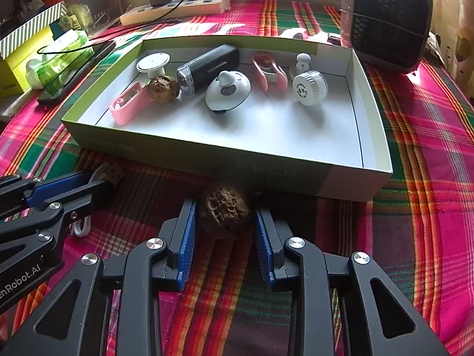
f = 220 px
If a tool sweeps the white round cap seen at <310, 86> leftward in the camera image, does the white round cap seen at <310, 86> get closer to the walnut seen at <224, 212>?
Options: yes | no
yes

Suppose a caption reads 'the white round cap seen at <310, 86> appears on the right side of the walnut'. Is the caption correct?
Options: no | yes
yes

Should the operator aim the camera further left or right to push the box seen at <327, 149> out of the frame sooner?
Options: left | right
left

